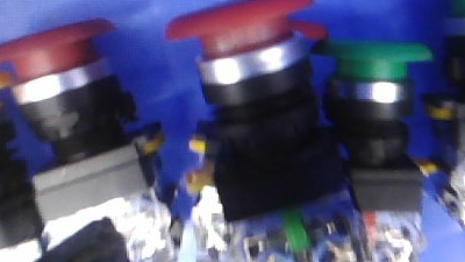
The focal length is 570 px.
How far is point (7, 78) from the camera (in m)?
0.18
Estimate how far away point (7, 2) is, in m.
0.19
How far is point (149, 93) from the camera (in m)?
0.20
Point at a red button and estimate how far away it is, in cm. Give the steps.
Location: (59, 49)
Endpoints: (44, 32), (55, 72)
Apparent span = sqrt((55 - 44)^2 + (72 - 32)^2) = 41 px
True span: about 1.2 cm
Depth = focal length * true span / apparent span = 570 * 1.2 / 41 = 16.7 cm
